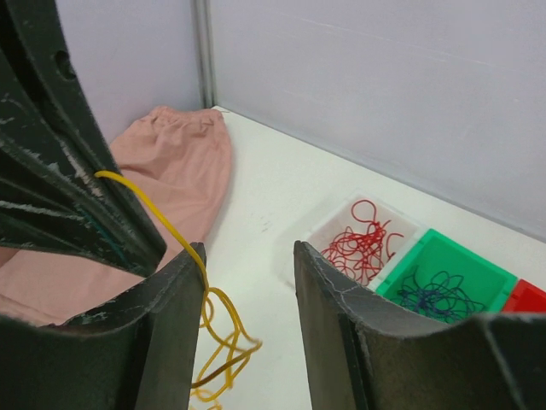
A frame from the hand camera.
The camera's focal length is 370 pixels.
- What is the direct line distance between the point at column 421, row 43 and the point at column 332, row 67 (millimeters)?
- Looks like 162 mm.
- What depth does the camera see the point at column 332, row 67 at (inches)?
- The point at column 332, row 67 sits about 27.4 in away.
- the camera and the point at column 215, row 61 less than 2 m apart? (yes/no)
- yes
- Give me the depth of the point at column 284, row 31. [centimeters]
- I'd estimate 70.7 cm.
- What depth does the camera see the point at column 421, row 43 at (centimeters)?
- Depth: 58.9 cm.
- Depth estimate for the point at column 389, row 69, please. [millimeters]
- Approximately 639 mm.
